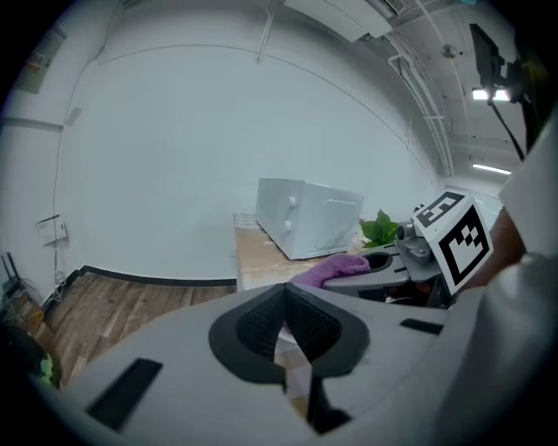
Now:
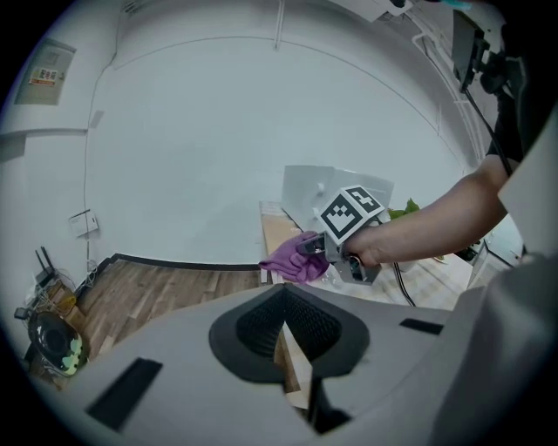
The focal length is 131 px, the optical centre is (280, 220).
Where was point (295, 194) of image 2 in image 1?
[268, 207]
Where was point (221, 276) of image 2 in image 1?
[195, 292]
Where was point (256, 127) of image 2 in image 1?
[233, 139]
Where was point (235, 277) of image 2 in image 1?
[210, 293]
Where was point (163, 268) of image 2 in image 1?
[134, 284]
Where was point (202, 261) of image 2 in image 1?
[174, 277]
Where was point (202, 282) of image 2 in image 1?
[176, 299]
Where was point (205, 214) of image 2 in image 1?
[177, 227]
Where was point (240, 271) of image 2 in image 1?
[215, 286]
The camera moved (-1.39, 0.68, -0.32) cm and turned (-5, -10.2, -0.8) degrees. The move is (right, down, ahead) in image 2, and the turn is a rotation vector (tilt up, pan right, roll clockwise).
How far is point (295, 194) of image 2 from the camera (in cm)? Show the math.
In image 1: (268, 207)
Lens distortion: small
Without the rotation = (268, 207) rotated by (5, 10.2, 0.8) degrees = (292, 195)
Disparity in x = 292 − 295 = -3 px, too small to triangulate
Depth by eye ≈ 57.0 cm
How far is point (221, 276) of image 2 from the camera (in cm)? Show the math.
In image 1: (195, 292)
Lens distortion: too large to triangulate
Depth by eye ≈ 115.0 cm
